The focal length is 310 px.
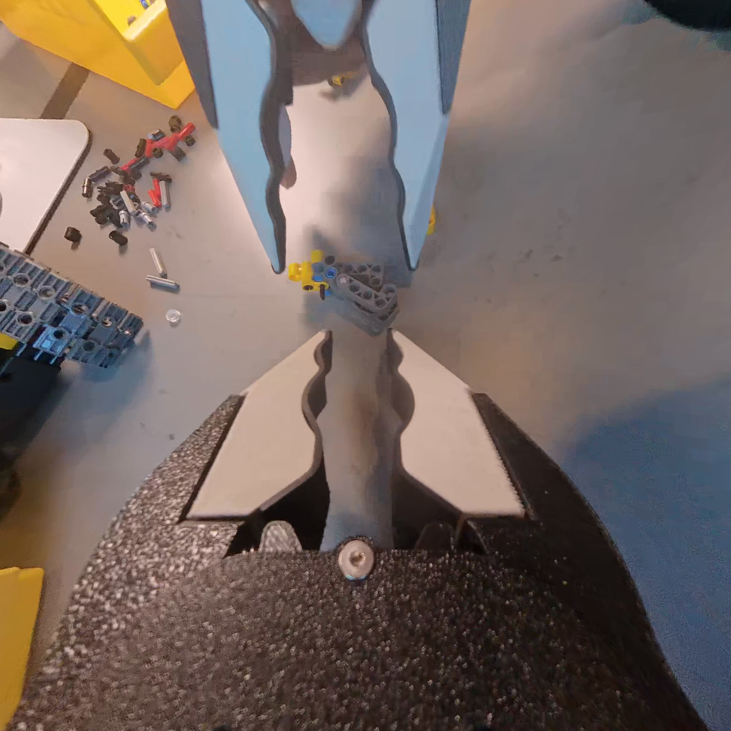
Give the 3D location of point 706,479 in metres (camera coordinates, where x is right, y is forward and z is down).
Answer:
(0.146, 0.131, 0.049)

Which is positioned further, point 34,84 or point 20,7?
point 34,84

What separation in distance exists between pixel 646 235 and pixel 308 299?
0.189 meters

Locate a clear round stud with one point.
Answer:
[173,315]

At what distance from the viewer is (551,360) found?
155 mm

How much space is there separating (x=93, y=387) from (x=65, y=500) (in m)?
0.066

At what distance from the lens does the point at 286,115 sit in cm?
16.5

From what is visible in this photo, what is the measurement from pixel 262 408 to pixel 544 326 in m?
0.146

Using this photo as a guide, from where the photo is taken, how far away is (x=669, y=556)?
126 mm

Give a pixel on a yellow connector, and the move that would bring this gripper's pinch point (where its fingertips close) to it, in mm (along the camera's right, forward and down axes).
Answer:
[302, 273], offset (-34, 14, -36)

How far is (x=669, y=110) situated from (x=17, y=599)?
436mm

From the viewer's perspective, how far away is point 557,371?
15.3cm

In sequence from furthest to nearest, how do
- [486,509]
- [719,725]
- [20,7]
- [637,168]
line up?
[20,7]
[637,168]
[719,725]
[486,509]

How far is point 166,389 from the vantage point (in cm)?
18.5

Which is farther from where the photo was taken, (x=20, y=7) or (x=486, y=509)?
(x=20, y=7)

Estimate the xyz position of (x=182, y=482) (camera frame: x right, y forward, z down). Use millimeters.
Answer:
(-41, 69, 26)

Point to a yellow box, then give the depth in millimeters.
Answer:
(118, 43), 211 millimeters

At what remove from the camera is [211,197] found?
0.731 ft

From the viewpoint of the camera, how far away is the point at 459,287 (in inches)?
6.85

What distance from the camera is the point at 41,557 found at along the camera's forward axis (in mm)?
168

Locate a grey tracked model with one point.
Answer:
(59, 312)
